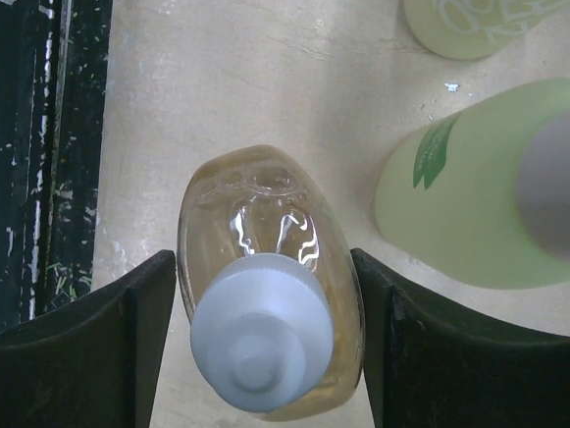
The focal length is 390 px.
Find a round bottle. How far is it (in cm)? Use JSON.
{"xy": [477, 8], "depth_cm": 17.9}
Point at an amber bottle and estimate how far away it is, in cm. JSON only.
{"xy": [256, 205], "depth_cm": 11.6}
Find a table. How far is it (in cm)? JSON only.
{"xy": [237, 63], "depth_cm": 25.2}
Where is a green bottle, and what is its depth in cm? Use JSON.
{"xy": [452, 200], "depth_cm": 13.4}
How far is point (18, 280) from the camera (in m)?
0.269
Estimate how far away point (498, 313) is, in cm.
25.2
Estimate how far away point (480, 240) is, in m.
0.124
